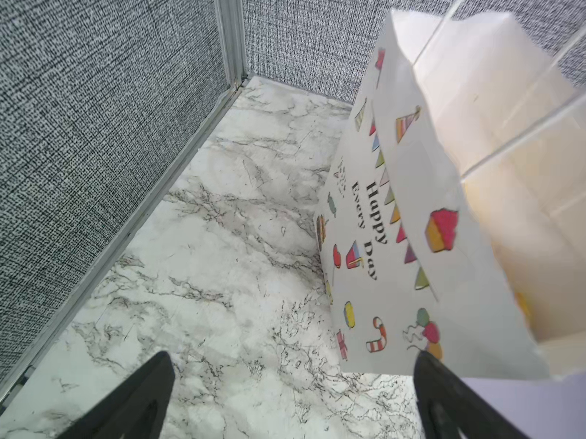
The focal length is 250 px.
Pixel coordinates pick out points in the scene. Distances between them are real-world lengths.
Euclidean the point at (18, 363)–the point at (57, 74) = 349 mm
the white paper bag at (400, 266)-to-point at (164, 72) depth gap = 272 mm
distance the point at (525, 108) to the white paper bag at (400, 266) = 144 mm
distance from camera to the point at (410, 259) = 146 mm
camera-to-point at (18, 363) distance = 318 mm
the point at (362, 134) z distance from camera = 210 mm
